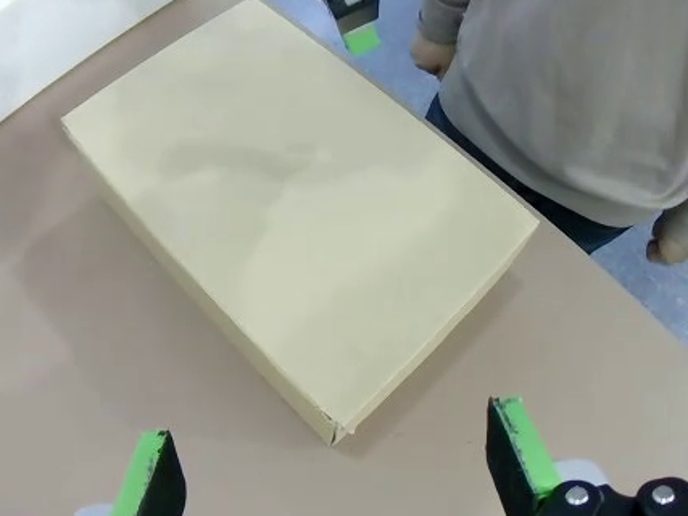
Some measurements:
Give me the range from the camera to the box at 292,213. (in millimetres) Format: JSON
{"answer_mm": 418}

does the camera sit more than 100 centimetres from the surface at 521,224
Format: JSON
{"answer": false}

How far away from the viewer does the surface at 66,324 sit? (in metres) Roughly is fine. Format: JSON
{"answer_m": 0.50}

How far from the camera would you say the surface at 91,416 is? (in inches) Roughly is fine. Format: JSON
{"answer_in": 18}

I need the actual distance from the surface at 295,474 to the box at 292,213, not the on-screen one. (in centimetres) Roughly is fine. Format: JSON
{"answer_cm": 21}

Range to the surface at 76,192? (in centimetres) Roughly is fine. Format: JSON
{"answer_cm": 55}

